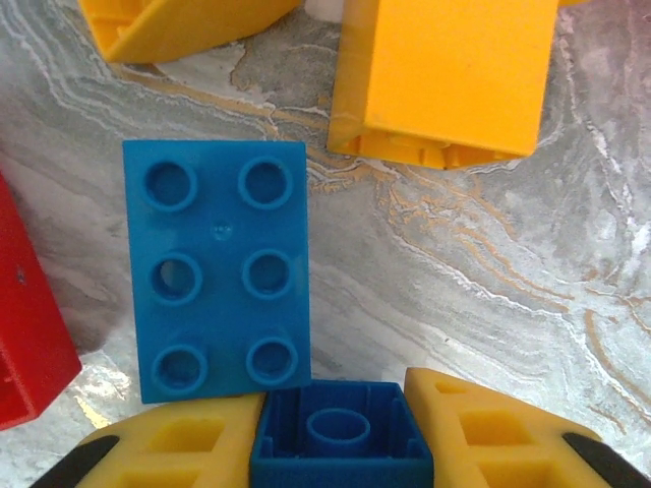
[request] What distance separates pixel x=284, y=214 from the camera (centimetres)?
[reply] 7.1 cm
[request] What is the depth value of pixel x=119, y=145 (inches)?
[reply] 3.3 in
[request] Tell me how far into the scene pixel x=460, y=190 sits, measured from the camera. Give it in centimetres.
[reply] 10.2 cm
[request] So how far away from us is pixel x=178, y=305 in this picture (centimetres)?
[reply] 6.7 cm
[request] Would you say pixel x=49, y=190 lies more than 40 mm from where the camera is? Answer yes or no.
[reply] Yes
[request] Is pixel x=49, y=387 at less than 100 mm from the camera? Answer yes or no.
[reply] Yes
